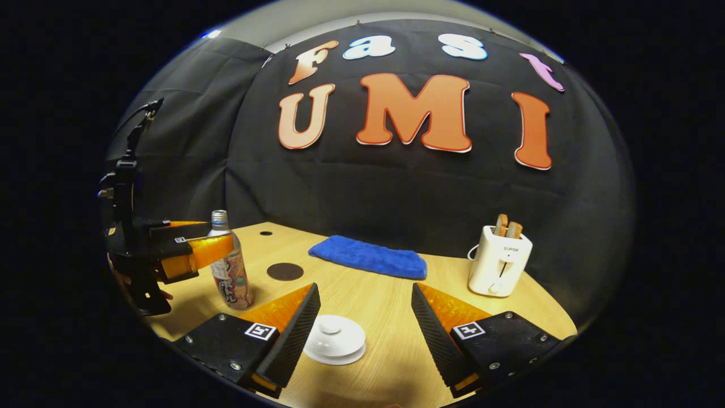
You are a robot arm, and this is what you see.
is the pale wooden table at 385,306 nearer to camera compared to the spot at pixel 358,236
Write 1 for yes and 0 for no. 1
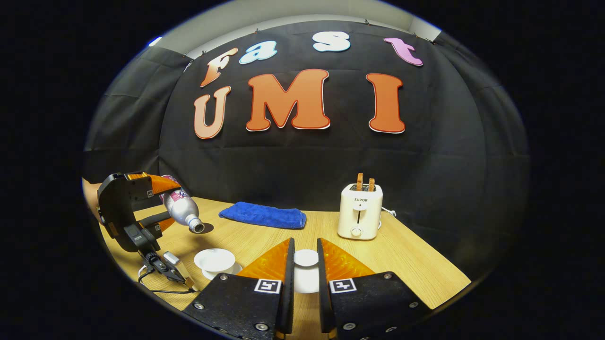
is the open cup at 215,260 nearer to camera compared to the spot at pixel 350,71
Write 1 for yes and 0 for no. 1
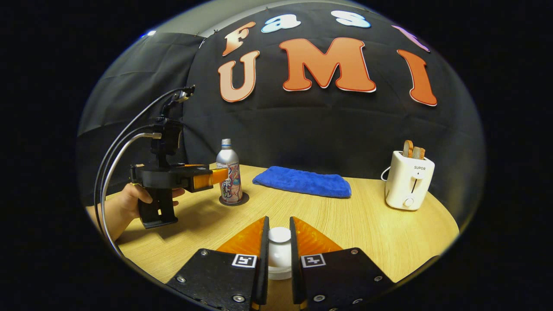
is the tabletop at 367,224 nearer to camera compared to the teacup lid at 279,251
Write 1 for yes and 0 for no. 0
